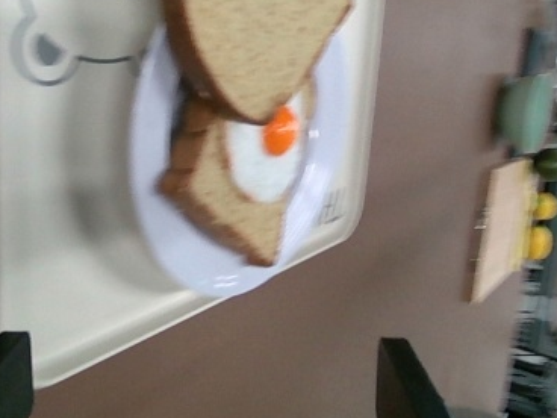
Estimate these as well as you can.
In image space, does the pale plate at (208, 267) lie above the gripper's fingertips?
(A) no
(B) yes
(B)
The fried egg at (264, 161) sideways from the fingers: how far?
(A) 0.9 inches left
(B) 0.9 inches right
(B)
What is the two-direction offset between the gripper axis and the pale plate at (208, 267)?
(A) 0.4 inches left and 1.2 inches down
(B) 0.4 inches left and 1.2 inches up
(A)
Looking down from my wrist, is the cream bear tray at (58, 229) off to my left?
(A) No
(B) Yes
(B)
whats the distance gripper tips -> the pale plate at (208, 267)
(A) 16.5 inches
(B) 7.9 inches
(B)
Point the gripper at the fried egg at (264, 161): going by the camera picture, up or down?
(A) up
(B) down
(A)
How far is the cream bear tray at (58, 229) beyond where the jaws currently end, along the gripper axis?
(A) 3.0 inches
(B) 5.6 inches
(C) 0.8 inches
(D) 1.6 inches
(B)
